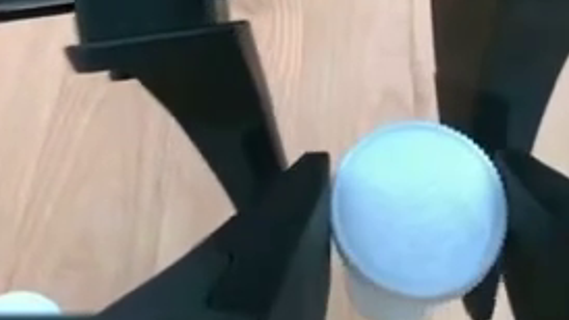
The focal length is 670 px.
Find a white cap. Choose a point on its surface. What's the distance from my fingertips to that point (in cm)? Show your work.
Where the fingertips would meet: at (407, 176), depth ≈ 10.9 cm
White cap: at (418, 212), depth ≈ 9.6 cm
Forward = object depth - fingertip depth = 9.6 - 10.9 = -1.3 cm
Right of the fingertips ≈ 0.0 cm
Down from the fingertips ≈ 0.3 cm
Total distance = √(forward² + right² + down²) = √((-1.3)² + 0.0² + 0.3²) = 1.3 cm
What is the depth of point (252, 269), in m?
0.067
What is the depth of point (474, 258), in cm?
9.3
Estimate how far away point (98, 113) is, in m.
0.256
